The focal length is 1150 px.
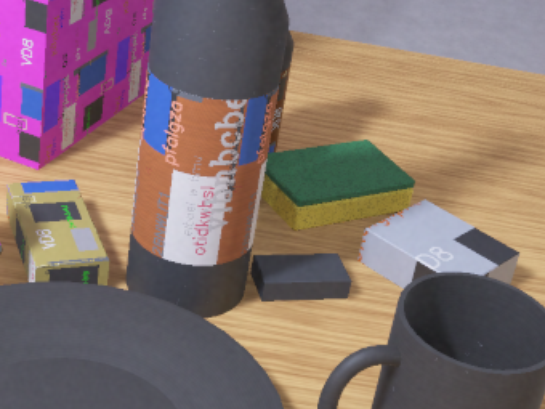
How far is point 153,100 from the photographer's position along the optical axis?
2.133ft

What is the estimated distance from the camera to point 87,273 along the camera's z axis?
70.7 cm

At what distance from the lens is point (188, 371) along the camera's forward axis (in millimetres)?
649

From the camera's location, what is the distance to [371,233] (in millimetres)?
774

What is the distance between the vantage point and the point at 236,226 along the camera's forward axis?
68.4cm

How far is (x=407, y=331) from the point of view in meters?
0.560

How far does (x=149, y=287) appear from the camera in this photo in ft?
2.307
